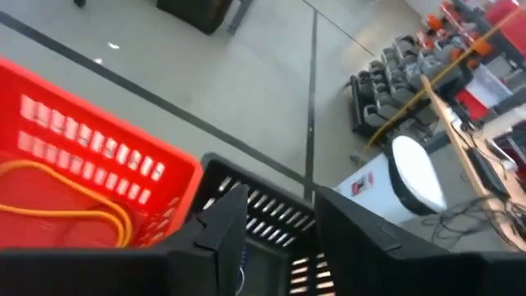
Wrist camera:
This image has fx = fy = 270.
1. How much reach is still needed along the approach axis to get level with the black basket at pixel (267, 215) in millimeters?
62
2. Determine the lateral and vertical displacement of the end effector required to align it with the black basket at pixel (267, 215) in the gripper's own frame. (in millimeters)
6 left, 53 down
